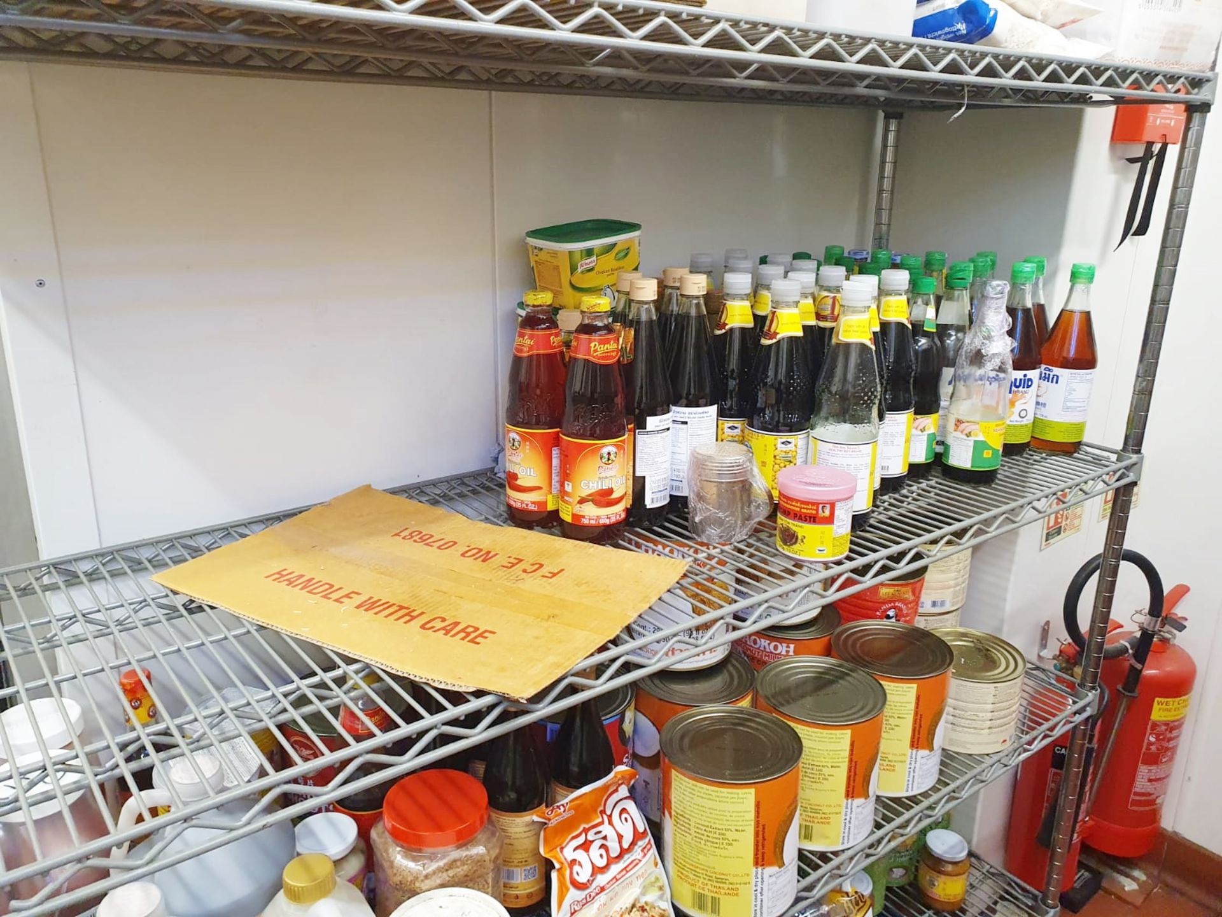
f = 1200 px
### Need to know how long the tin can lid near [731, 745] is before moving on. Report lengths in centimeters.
approximately 15.2 centimeters

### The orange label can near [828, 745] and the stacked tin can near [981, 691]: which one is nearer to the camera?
the orange label can

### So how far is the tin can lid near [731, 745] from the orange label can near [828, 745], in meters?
approximately 0.123 meters

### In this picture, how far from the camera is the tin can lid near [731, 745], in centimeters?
approximately 131.8 centimeters

